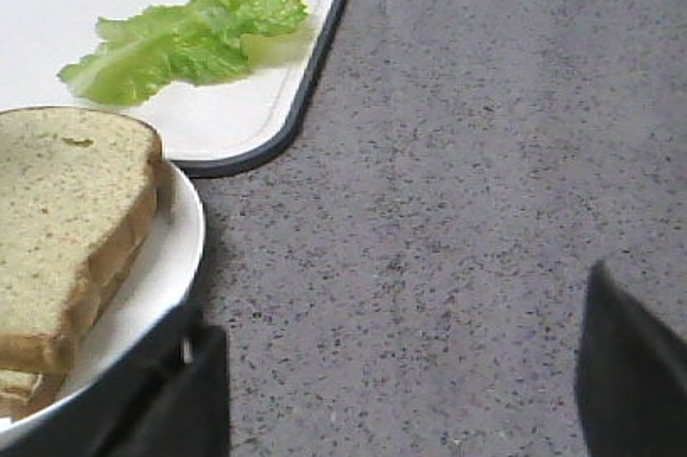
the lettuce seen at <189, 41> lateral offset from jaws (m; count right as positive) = -0.122
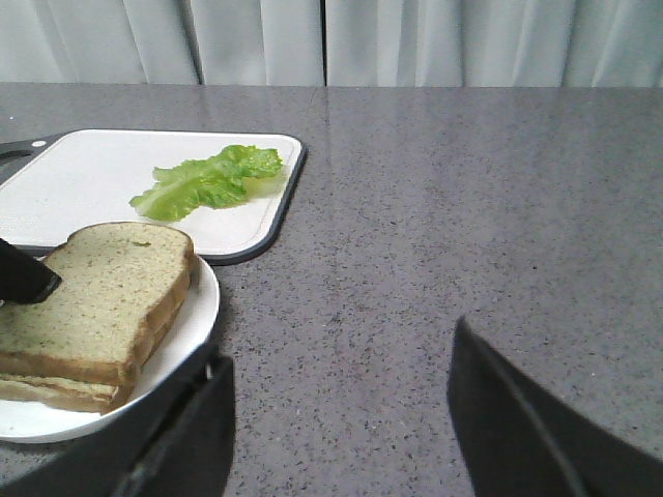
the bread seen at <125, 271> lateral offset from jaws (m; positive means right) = -0.149
